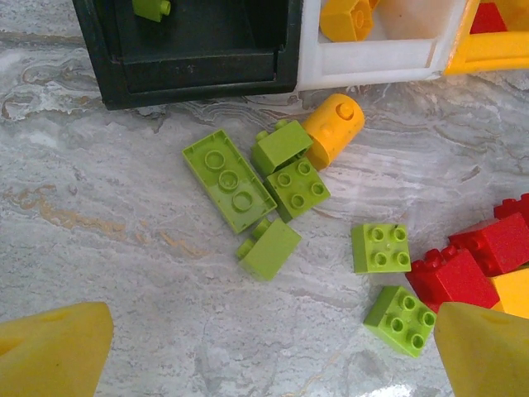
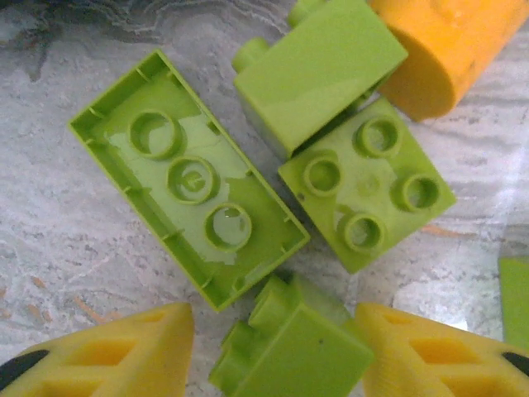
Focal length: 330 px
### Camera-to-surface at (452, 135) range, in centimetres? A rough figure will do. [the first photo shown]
The camera sees the surface at (452, 135) at a depth of 27 centimetres.

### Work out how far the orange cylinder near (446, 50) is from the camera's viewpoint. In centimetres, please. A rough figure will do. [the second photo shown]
The distance between the lens and the orange cylinder near (446, 50) is 7 centimetres.

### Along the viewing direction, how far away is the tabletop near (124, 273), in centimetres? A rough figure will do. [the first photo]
The distance from the camera to the tabletop near (124, 273) comes out to 19 centimetres.

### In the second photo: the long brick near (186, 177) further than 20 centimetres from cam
No

